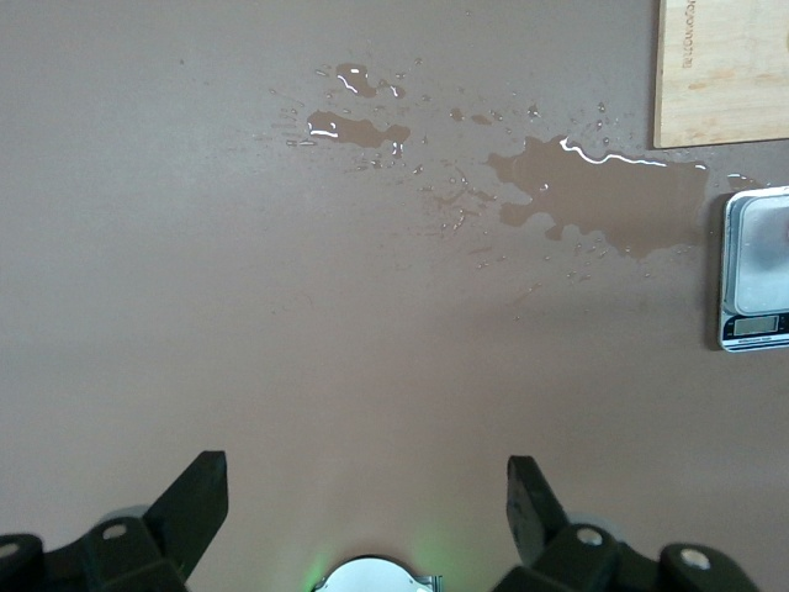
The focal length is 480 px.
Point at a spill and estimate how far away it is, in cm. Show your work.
Pixel: (642, 204)
Endpoints: (499, 179), (695, 216)
Size in pixels = √((695 - 499)² + (216 - 179)²) = 199 px
Physical size ≈ 25.1 cm
Depth = focal length · physical size / size in pixels = 480 · 25.1 / 199 = 60.5 cm
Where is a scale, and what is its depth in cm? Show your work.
Pixel: (755, 270)
Endpoints: (753, 190), (753, 349)
Size in pixels = 349 - 190 = 159 px
Physical size ≈ 20.3 cm
Depth = focal length · physical size / size in pixels = 480 · 20.3 / 159 = 61.3 cm
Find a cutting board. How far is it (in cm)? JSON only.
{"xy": [721, 89], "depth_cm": 54.0}
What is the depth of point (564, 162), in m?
0.573
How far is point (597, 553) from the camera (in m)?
0.101
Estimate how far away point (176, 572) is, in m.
0.090
